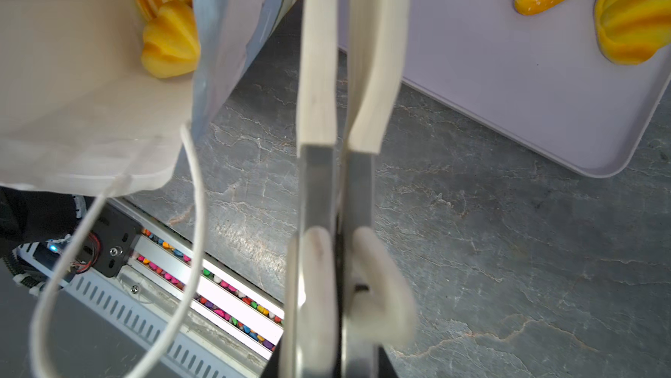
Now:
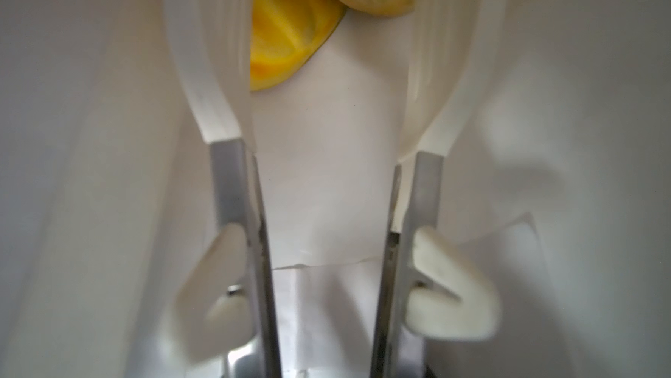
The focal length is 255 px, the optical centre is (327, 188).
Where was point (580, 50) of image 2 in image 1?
[337, 92]
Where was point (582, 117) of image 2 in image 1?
[338, 119]
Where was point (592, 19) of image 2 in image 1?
[341, 81]
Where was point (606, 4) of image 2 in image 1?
[346, 76]
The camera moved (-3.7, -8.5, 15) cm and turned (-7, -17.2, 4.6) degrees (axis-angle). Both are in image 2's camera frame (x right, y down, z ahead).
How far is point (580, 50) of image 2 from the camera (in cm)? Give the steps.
Match in image 1: (337, 92)
Lens distortion: small, but non-square pixels can throw off triangulation
Depth ≈ 13.0 cm
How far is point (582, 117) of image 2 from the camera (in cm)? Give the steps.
Match in image 1: (338, 119)
Lens distortion: small
With the camera's turn undone = (338, 119) rotated by (7, 17.2, -4.6) degrees = (413, 75)
Shift in x = 413 - 582 = -169 px
Pixels from centre = 413 - 327 = 86 px
Depth = (focal length · move right - pixels from centre · move ahead) / shift = (255 · (-3.7) - 86 · 15) / (-169) = (-943.5 - 1290) / (-169) = -2233.5 / (-169) = 13.2 cm
